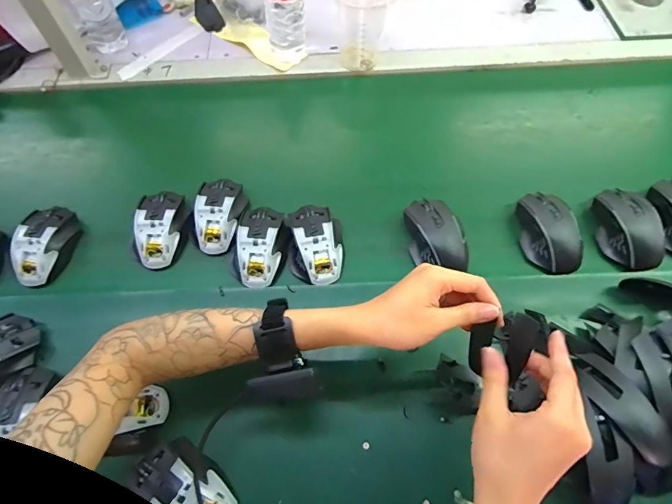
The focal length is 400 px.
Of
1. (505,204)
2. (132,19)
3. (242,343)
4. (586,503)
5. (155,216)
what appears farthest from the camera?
(132,19)

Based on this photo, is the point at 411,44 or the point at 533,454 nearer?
the point at 533,454

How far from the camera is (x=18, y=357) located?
447mm

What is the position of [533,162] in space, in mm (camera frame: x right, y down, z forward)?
(299, -137, 638)

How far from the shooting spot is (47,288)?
20.73 inches

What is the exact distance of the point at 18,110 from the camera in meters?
0.679

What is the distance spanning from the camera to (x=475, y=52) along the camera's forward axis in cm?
75.6

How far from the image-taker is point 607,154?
0.644 metres

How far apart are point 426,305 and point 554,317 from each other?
251 millimetres

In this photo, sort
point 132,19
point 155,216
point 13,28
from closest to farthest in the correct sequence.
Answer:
point 155,216 < point 13,28 < point 132,19

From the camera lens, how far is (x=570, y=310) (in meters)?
0.520

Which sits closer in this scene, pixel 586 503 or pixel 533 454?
pixel 533 454

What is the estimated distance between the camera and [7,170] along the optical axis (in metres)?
0.633

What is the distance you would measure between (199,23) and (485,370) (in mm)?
804

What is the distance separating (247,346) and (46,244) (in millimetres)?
360

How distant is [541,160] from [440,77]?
238 mm

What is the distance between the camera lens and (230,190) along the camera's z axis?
1.897ft

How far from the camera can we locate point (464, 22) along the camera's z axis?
2.597 feet

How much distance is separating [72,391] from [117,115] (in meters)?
0.540

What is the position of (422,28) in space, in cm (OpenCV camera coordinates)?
(16.2, -42.8, 78.4)

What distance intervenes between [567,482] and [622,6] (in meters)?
0.865

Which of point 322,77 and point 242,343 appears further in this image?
point 322,77

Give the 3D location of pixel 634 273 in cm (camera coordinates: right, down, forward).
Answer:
(37.0, 2.7, 53.0)
